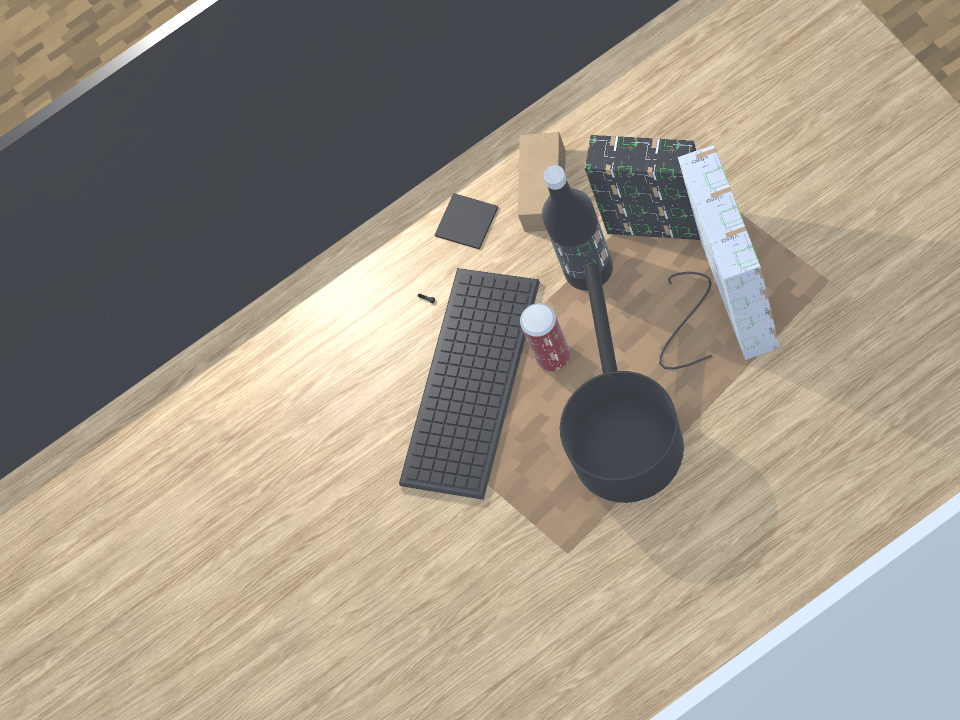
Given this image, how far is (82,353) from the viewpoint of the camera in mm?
4213

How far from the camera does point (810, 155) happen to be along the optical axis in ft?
13.03

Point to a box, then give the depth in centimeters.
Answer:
[531, 175], 398.7 centimeters

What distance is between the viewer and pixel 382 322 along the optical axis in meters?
4.00

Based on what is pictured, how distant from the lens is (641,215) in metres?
3.91

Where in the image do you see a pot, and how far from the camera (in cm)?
(620,422), 384.9 cm

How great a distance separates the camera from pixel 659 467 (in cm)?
372.6

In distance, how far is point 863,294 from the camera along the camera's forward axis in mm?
3860

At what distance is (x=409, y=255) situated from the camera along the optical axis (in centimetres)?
404.0

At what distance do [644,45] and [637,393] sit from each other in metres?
0.61

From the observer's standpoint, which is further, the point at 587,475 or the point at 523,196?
the point at 523,196

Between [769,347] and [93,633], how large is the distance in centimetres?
108.4

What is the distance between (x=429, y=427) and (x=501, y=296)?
23.3 cm

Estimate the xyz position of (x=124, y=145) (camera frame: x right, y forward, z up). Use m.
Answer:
(-0.525, 3.868, 0.317)

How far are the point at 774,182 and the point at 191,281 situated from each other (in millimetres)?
964

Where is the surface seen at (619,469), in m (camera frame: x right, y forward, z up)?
(0.203, 3.819, -0.160)

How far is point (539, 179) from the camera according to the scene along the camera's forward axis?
13.063ft
